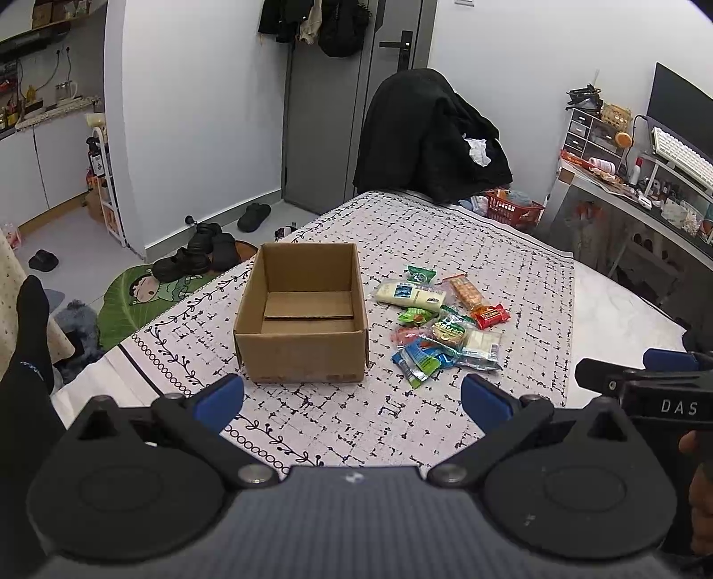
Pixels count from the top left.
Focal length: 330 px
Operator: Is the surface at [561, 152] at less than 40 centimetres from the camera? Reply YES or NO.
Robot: NO
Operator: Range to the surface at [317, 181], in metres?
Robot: ~1.73 metres
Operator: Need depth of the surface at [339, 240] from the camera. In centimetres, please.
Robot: ~71 centimetres
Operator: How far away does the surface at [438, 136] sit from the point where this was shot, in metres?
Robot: ~0.82 metres
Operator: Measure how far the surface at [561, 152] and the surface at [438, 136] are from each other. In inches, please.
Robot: ~17 inches
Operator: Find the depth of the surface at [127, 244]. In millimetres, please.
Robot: ~1382 millimetres
